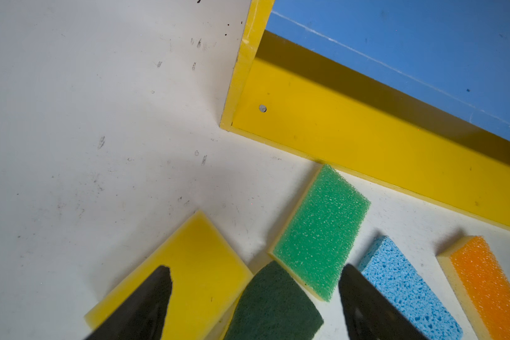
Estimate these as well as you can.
Is the green sponge seen at (311, 247) beyond where the jaws end up after a 100 mm advance along their pointing direction? (yes/no)

no

If you want to line up with the yellow sponge seen at (210, 276), is it a left or a right move?

left

In the left-right direction, how far is the green sponge seen at (311, 247) from the fingers in mm?

59 mm to the right

Along the tool's up/down axis, how far is the scourer seen at (502, 324) from the gripper's pointing line in mm?

181 mm down

Tell me the sideways distance I'd have to cover to line up with the scourer seen at (502, 324). Answer in mm.

285 mm to the right

how much further does the gripper need to advance to be level with the yellow sponge seen at (210, 276)
Answer in mm.

about 47 mm

How far forward until the jaws are level with the scourer seen at (502, 324) in mm?

about 67 mm

